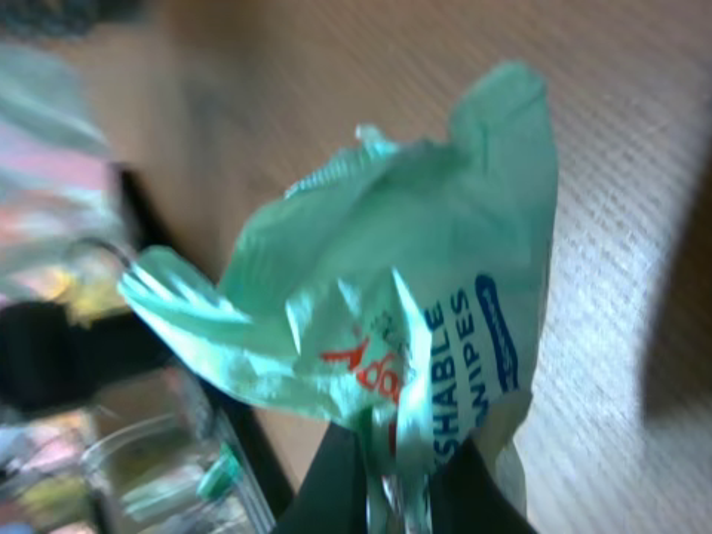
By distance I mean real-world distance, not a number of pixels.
**What distance separates the spot at pixel (392, 61) from the spot at pixel (52, 74)?**
about 799 millimeters

**What depth would a depth sensor at the camera report for the spot at pixel (441, 475)?**
about 64 millimeters

**Estimate the distance between the camera and the spot at pixel (392, 61).**
about 186 millimeters

**What's the camera depth reading for the spot at pixel (340, 166)?**
about 86 millimeters

